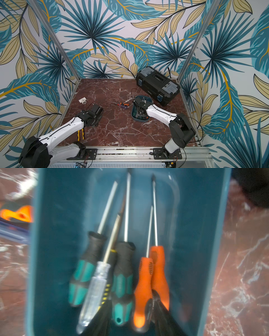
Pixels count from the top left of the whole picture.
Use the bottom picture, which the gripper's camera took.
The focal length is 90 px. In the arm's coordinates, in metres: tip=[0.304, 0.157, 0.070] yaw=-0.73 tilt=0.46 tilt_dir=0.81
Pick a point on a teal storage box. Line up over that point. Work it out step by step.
Teal storage box: at (215, 255)
Spot straight below the gripper: (132, 292)
Offset right in the picture: about 0.075 m
Offset up in the picture: about 0.048 m
Picture right, in the arm's axes = (cos(yaw), sin(yaw)) = (cos(-0.73), sin(-0.73)) = (0.745, -0.667)
Picture up, in the arm's axes = (-sin(yaw), cos(yaw)) = (0.667, 0.745)
Move = offset right * picture right + offset up * picture up = 0.075 * (0.745, -0.667) + 0.048 * (0.667, 0.745) = (0.088, -0.014) m
New position = tip + move = (0.304, 0.157) + (0.088, -0.014) = (0.392, 0.143) m
Length of the move = sqrt(0.088^2 + (-0.014)^2) = 0.089 m
Lined up before moving (within 0.02 m)? 0.089 >= 0.02, so no
